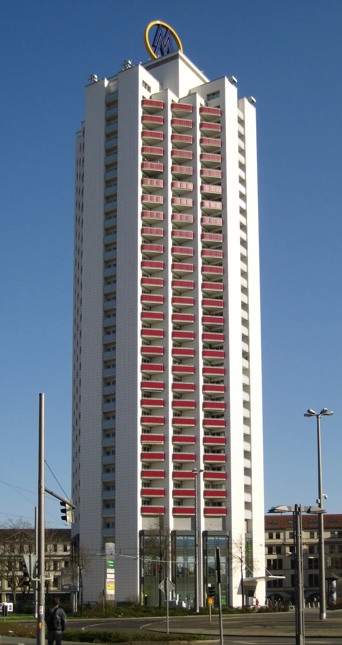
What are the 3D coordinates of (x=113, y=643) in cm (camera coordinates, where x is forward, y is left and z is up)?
(3816, 279, -1576)

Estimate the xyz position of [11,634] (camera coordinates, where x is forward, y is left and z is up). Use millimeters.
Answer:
(44969, 9227, -18039)

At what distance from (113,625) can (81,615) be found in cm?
1988

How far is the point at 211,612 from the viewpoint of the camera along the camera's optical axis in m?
75.6

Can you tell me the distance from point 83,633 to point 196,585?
27.7 metres

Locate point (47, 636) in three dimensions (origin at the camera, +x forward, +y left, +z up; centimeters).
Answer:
(2705, 429, -1093)

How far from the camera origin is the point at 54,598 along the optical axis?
28250mm

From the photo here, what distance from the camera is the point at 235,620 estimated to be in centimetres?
6066

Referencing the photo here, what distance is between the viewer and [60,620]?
27203 mm

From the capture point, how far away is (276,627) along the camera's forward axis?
4775 cm

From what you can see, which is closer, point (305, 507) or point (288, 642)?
point (305, 507)

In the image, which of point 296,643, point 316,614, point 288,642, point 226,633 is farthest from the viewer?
point 316,614

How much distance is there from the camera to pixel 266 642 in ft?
121

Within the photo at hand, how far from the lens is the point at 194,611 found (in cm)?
7556

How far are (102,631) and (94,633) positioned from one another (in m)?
0.56

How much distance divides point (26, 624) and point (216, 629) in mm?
19600

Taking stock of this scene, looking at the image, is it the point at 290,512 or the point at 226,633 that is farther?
the point at 226,633

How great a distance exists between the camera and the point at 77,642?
39.8m

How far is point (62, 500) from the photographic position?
3578 centimetres

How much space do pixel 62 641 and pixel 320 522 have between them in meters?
21.7

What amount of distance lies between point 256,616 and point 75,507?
37.0 metres

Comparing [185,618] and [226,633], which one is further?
[185,618]

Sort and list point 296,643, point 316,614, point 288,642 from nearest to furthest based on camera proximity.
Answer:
point 296,643, point 288,642, point 316,614
